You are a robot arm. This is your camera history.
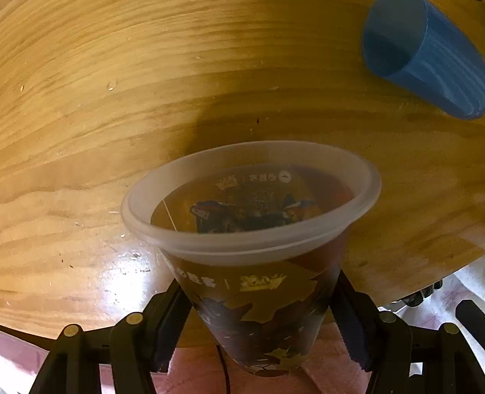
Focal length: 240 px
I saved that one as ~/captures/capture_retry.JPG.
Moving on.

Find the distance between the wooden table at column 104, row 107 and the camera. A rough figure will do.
12 centimetres
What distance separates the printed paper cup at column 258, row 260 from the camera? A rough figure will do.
6 centimetres
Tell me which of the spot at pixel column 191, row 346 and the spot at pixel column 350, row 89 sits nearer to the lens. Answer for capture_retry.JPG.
the spot at pixel column 350, row 89
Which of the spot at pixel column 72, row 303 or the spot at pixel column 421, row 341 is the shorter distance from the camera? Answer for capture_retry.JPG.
the spot at pixel column 421, row 341
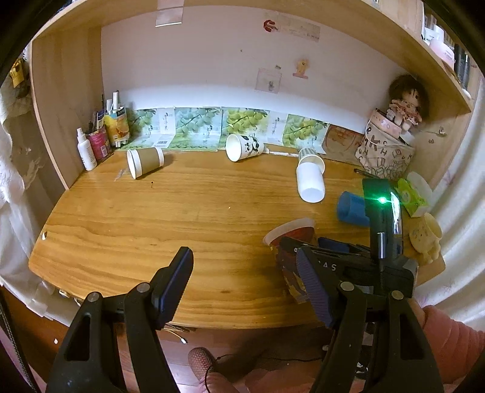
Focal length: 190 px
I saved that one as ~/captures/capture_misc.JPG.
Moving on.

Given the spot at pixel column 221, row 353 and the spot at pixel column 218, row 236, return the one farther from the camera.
the spot at pixel column 221, row 353
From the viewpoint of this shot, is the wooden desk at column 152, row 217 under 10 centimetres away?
no
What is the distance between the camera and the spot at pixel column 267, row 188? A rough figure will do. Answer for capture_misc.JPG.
42 centimetres
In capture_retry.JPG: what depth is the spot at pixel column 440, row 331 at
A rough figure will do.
5 centimetres
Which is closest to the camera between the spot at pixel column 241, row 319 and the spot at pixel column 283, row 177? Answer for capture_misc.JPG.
the spot at pixel column 241, row 319
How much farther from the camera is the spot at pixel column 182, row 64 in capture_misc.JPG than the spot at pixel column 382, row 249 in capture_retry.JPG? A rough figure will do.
25 centimetres
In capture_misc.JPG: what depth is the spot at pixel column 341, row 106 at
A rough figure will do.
50 centimetres
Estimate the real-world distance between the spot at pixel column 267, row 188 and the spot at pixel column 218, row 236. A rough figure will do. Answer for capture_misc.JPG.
17 centimetres
